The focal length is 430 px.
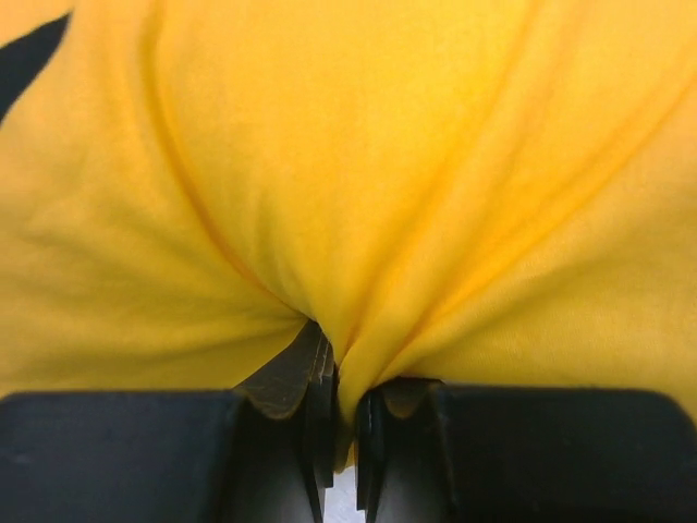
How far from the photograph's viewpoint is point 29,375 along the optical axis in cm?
13.4

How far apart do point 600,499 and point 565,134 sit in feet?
0.286

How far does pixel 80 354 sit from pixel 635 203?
0.157 m

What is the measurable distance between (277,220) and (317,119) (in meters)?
0.027

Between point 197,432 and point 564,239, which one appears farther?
point 564,239

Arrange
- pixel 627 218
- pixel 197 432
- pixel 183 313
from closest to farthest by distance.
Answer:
pixel 197 432 → pixel 627 218 → pixel 183 313

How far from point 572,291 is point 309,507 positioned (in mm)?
70

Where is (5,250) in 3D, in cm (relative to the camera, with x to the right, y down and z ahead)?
(-10.1, -0.4, 12.2)

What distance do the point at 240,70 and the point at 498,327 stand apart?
0.090 m

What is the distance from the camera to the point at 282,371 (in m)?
0.089

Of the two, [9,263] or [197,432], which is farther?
[9,263]

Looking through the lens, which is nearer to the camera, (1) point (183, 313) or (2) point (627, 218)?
(2) point (627, 218)

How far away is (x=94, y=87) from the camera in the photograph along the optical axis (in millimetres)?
117

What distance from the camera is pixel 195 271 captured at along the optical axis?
0.123 m

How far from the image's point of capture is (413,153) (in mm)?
101

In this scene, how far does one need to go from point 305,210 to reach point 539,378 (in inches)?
2.63

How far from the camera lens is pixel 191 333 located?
0.128 meters

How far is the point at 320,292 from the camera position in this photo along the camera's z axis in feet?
0.346

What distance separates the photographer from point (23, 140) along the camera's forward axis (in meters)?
0.118

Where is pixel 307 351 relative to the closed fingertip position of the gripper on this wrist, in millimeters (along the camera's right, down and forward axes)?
(-7, 2, -48)

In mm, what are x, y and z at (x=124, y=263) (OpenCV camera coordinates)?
(-65, 0, 122)

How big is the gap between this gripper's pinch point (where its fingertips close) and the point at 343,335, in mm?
44

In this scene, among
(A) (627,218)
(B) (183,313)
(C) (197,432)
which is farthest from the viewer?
(B) (183,313)

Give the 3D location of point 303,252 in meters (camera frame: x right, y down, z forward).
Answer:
(-0.012, -0.003, 0.106)

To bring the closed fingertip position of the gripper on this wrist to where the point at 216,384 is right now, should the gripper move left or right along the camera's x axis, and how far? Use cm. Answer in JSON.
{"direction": "left", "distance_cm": 4.0}

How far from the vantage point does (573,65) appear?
96 mm
